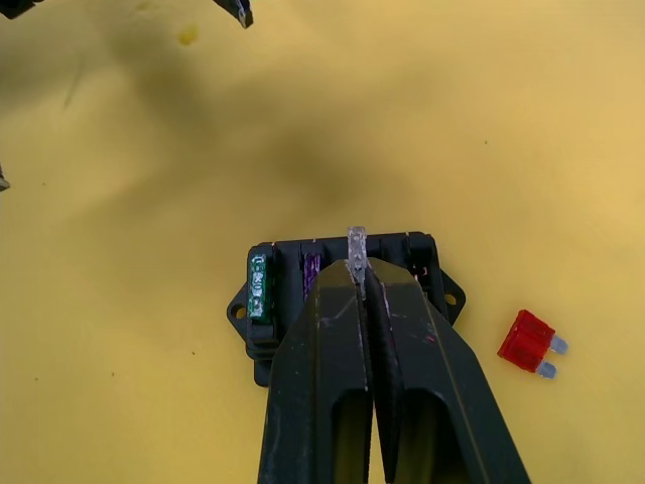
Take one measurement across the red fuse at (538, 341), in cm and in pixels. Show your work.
True span ≈ 1.8 cm
Edges: (524, 369), (547, 324)
Span in the image = √((547 - 524)² + (369 - 324)²) = 51 px
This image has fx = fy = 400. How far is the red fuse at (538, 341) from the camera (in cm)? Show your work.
Distance from the camera = focal length × true span / span in the image = 400 × 1.8 / 51 = 14.1 cm
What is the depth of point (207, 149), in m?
0.172
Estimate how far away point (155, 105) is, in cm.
18.2
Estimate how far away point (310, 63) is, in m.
0.188
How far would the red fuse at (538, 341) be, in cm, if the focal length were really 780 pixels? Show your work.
Distance from the camera = focal length × true span / span in the image = 780 × 1.8 / 51 = 27.5 cm
